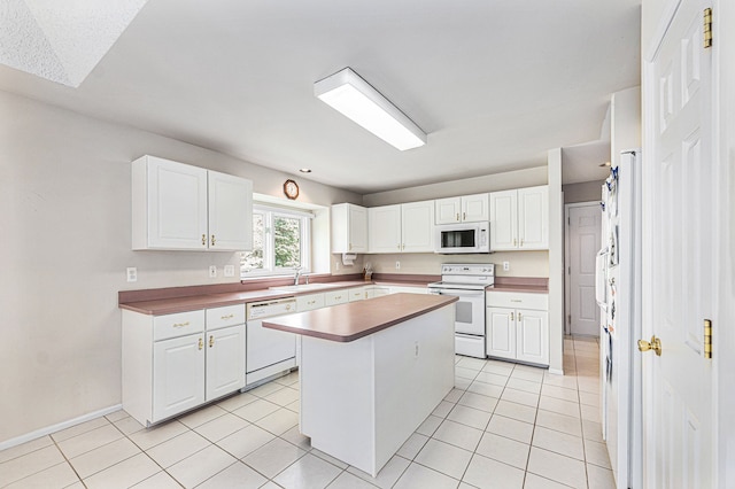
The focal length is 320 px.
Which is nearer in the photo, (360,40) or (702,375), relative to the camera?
(702,375)

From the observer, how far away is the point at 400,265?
209 inches

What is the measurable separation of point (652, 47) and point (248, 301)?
123 inches

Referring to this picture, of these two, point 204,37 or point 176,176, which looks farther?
point 176,176

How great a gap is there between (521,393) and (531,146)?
2443mm

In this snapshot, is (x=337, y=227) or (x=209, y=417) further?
(x=337, y=227)

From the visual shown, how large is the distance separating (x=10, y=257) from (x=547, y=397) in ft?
13.9

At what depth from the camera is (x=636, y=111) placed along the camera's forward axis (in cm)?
217

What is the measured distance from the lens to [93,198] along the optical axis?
2.54 meters

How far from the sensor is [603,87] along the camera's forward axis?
2.17 m

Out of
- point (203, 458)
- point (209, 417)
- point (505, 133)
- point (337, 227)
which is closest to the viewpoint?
point (203, 458)

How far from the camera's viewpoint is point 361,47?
1744 millimetres

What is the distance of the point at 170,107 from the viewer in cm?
240

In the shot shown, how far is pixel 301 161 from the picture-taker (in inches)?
147

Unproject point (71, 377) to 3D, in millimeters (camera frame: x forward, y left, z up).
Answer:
(2402, 2221, -996)

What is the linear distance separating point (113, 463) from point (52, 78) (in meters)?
2.44

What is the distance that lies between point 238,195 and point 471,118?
2.36 metres

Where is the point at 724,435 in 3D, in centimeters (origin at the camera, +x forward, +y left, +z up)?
(69, -77, -41)

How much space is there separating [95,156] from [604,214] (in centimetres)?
377

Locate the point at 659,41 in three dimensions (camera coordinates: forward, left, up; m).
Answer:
(1.18, -1.08, 0.75)

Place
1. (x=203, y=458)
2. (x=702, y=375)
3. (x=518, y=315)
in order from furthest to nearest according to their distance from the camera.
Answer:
(x=518, y=315) → (x=203, y=458) → (x=702, y=375)

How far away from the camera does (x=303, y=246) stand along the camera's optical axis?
4965 millimetres

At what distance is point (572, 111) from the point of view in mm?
2551
